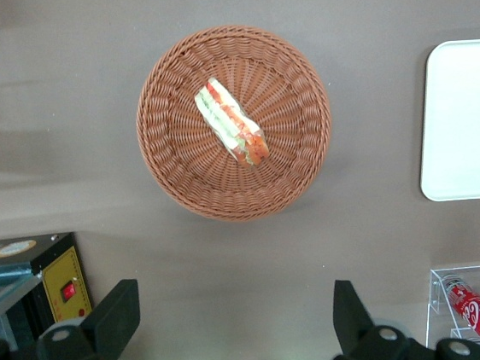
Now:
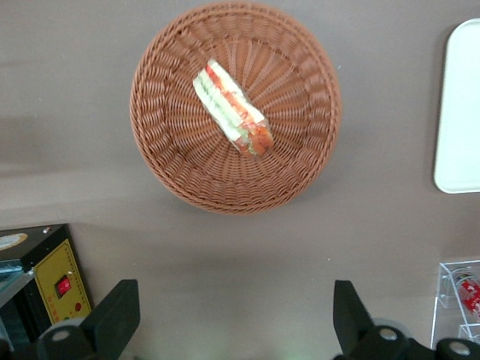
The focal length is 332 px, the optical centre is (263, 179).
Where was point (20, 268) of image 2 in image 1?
[29, 271]
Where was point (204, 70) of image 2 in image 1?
[205, 87]
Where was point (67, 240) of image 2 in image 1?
[73, 248]
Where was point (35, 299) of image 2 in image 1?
[42, 302]
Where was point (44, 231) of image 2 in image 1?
[52, 238]
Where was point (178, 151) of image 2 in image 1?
[181, 162]
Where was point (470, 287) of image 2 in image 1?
[459, 292]
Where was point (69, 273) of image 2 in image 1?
[74, 279]
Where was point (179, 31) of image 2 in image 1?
[183, 53]
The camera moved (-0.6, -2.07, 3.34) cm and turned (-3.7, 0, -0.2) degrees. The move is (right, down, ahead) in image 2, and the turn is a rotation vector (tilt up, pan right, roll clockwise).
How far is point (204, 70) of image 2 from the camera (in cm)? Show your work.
Same point in image 1: (205, 87)
Lens distortion: small
Corrected for the turn = (205, 87) rotated by (3.7, 0, 0.2) degrees = (204, 63)
Disparity in y = 63 − 70 = -7 px, too small to triangulate
Estimated depth ≈ 47.1 cm
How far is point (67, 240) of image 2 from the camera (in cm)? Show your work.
Same point in image 1: (73, 248)
Lens distortion: small
Corrected for the turn = (73, 248) rotated by (3.7, 0, 0.2) degrees = (75, 225)
Disparity in y = 225 − 240 = -15 px
Pixels from centre = 225 − 179 = 46 px
Depth = (focal length × move down − pixels from centre × move ahead) ÷ disparity = (332 × (-2.07) − 46 × 3.34) ÷ (-15) = (-687.24 − 153.64) ÷ (-15) = -840.88 ÷ (-15) = 56.1 cm
